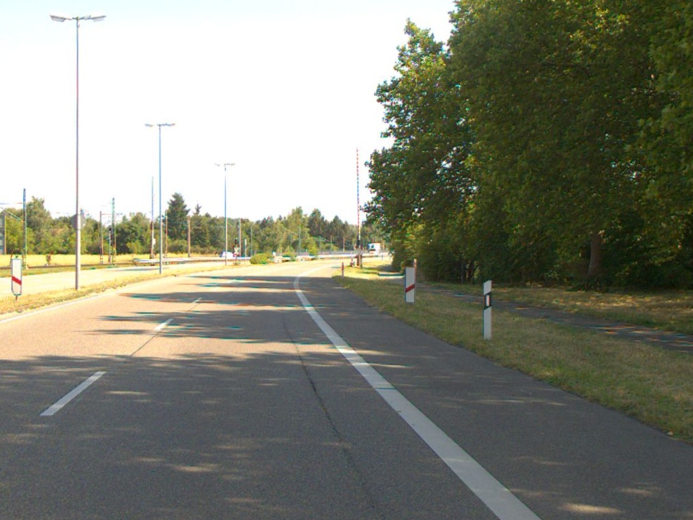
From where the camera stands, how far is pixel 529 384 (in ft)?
45.6

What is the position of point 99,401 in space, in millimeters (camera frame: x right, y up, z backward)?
(-2581, -1414, -11516)

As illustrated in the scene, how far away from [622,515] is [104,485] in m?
3.34

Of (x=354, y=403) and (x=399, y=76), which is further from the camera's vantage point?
(x=399, y=76)

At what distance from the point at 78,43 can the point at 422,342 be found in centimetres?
2653

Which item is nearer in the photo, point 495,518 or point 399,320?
point 495,518

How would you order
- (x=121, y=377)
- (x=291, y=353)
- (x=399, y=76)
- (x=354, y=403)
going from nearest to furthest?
1. (x=354, y=403)
2. (x=121, y=377)
3. (x=291, y=353)
4. (x=399, y=76)

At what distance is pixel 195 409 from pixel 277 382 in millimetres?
2741

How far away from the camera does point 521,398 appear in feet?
40.9

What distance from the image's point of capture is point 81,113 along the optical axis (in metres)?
42.5

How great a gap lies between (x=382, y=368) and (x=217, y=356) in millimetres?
2811

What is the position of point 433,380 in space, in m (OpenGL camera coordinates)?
(1.08, -1.44, -14.10)

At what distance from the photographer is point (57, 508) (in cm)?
668

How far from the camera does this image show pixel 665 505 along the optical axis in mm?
7222

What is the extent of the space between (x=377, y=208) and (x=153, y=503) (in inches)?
2384

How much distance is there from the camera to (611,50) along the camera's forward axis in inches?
1229

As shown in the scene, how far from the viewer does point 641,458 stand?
8.93 m

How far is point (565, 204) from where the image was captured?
3484 cm

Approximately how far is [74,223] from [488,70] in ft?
57.2

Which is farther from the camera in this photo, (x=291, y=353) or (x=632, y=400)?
(x=291, y=353)

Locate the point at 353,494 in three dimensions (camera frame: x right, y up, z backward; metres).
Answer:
(0.04, -1.44, -7.27)

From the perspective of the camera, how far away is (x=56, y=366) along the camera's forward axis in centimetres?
1515

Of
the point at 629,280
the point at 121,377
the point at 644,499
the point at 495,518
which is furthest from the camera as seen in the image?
the point at 629,280
